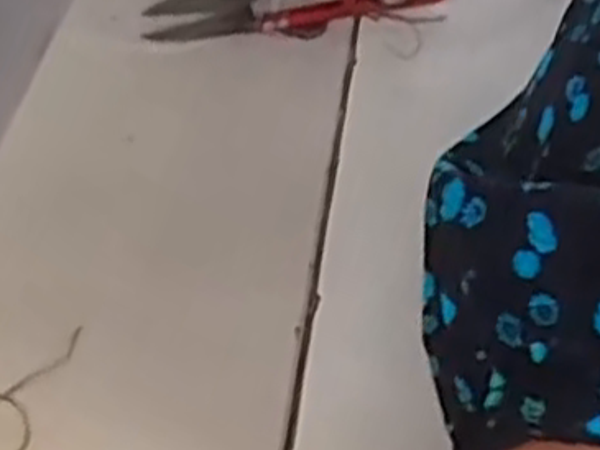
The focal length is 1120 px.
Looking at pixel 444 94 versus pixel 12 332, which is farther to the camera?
pixel 444 94

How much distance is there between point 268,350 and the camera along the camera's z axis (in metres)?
0.318

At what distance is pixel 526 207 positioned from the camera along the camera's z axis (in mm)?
256

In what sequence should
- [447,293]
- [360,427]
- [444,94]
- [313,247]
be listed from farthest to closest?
[444,94]
[313,247]
[360,427]
[447,293]

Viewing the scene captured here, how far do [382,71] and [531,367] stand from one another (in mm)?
151

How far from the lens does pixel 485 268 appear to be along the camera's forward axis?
0.855ft

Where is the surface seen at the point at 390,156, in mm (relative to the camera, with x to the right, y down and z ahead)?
(29, -22, 357)

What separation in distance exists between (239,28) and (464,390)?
0.163m

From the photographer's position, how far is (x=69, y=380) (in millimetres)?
306

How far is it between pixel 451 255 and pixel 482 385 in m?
0.033

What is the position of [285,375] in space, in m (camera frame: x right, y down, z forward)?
(-0.004, 0.042, 0.312)

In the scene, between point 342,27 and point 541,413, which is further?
point 342,27

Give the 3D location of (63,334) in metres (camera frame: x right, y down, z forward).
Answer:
(-0.067, 0.031, 0.316)

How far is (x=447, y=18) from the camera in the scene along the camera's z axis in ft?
1.275

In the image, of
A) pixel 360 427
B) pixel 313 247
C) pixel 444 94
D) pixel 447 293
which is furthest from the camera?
pixel 444 94

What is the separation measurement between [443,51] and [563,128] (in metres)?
0.099

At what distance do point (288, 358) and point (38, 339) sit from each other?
70 millimetres

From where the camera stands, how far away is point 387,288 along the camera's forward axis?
336mm

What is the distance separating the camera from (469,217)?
26.5 centimetres

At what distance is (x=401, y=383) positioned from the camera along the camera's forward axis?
0.309m

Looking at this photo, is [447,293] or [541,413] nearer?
[541,413]

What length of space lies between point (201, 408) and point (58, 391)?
0.129 feet

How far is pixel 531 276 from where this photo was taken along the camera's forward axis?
0.257 meters
